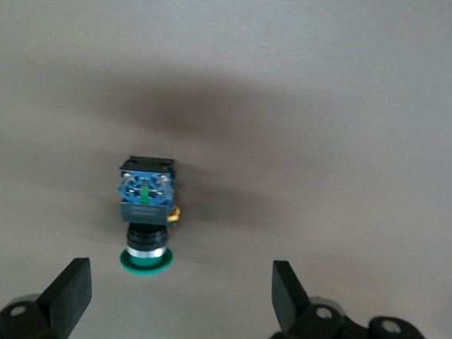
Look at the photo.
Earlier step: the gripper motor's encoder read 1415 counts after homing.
Please report the distance between the lens and the green-capped button located at (145, 199).

Close to 20.5 centimetres.

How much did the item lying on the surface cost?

Can't tell from the photo

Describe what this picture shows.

A push-button switch with a green end and a blue and black body lies on a plain greyish surface, with two black gripper fingers at the bottom edge.

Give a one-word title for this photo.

Switch

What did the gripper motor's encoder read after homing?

1415 counts

Sideways distance, fingertips to the green-capped button located at (145, 199)?

It comes to 2.8 centimetres to the left.

